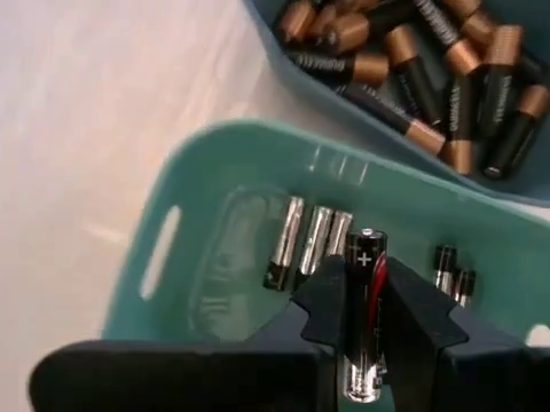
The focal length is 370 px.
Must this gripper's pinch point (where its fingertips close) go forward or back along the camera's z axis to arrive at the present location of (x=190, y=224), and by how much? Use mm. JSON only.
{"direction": "forward", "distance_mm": 37}

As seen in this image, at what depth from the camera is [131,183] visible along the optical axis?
0.585ft

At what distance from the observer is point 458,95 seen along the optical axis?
0.542ft

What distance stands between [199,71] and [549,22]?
0.16 m

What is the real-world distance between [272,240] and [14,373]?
126 mm

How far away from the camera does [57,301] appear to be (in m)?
0.17

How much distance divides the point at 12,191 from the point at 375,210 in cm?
16.2

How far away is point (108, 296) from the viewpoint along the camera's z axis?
17.5cm

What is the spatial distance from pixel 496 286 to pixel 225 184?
129mm

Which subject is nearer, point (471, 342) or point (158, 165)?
point (471, 342)

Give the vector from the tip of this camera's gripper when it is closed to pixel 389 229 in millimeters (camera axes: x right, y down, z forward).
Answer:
(31, -9, 59)

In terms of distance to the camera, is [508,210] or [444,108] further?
[444,108]

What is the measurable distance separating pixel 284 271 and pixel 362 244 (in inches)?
3.08

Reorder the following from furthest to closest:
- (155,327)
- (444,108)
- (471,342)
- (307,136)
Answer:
(444,108), (155,327), (307,136), (471,342)

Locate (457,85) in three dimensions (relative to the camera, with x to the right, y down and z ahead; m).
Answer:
(0.086, -0.057, 0.167)

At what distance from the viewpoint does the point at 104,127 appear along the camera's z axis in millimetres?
180

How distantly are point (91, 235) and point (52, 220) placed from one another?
0.72 inches

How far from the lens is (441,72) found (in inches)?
6.86

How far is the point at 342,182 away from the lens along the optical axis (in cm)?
14.4

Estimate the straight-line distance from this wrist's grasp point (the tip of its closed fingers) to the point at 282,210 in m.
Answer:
0.07

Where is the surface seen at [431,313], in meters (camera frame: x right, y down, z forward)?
(0.029, 0.020, 0.066)

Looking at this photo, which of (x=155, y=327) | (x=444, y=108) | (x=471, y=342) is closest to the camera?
(x=471, y=342)

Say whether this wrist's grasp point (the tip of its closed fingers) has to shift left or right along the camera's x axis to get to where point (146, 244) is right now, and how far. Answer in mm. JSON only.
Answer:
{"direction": "left", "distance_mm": 60}

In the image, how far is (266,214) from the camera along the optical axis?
0.556 feet

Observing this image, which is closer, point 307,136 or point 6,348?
point 307,136

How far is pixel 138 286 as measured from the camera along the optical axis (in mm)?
122

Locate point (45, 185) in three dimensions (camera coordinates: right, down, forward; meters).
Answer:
(-0.103, -0.009, 0.178)
